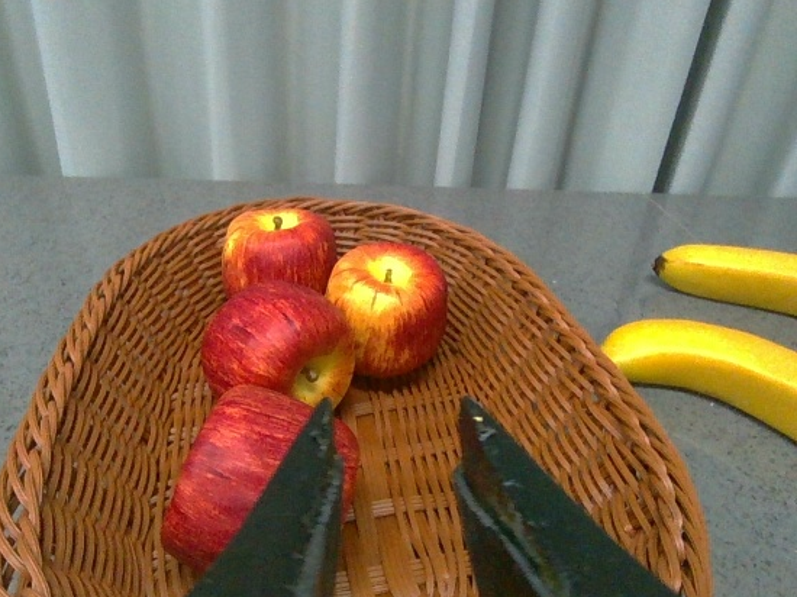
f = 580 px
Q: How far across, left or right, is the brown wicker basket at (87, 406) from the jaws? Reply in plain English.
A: Estimate: 11.3 cm left.
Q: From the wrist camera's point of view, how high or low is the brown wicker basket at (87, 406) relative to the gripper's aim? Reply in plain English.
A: Estimate: 9.8 cm down.
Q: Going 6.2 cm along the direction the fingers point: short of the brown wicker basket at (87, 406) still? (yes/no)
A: Yes.
